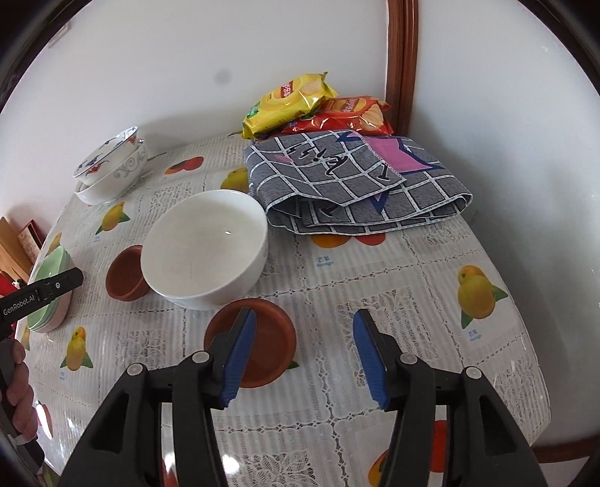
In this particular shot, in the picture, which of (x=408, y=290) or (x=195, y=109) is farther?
(x=195, y=109)

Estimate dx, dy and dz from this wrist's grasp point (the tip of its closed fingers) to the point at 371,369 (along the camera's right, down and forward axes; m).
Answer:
(0.024, 0.007, -0.051)

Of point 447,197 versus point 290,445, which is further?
point 447,197

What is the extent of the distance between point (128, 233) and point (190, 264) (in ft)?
0.561

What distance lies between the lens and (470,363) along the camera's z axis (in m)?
0.153

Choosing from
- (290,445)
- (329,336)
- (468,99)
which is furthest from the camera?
(468,99)

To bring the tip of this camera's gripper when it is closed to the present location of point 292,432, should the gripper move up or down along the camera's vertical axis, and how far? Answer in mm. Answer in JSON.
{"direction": "down", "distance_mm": 97}

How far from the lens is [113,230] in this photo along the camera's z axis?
0.944 feet

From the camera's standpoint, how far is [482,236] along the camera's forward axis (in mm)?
350

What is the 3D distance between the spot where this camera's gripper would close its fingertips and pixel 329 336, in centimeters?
6.7

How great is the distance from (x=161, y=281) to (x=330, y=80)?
532mm

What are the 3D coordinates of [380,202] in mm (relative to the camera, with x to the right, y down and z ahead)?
(87, -61, 251)

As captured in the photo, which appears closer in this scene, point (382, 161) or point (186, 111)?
point (382, 161)

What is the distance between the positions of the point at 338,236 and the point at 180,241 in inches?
6.57

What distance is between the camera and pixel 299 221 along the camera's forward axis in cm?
23.8

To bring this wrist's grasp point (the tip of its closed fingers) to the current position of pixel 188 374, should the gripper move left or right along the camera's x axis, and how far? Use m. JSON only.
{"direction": "left", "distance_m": 0.040}

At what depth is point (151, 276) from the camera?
0.533 feet

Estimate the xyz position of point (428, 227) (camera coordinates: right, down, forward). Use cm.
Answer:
(15.1, -3.4, 25.1)

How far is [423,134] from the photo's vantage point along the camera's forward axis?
0.439 metres

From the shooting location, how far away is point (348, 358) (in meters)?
0.172

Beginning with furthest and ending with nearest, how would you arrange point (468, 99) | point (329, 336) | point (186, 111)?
point (186, 111) > point (468, 99) > point (329, 336)

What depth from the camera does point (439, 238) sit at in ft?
0.794

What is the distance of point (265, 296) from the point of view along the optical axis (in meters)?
0.212

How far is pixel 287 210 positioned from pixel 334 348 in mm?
142

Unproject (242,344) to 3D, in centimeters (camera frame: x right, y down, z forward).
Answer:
(-2.5, 3.7, 8.8)

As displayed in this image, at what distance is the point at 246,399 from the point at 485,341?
0.223m

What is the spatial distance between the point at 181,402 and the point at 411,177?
1.003 feet
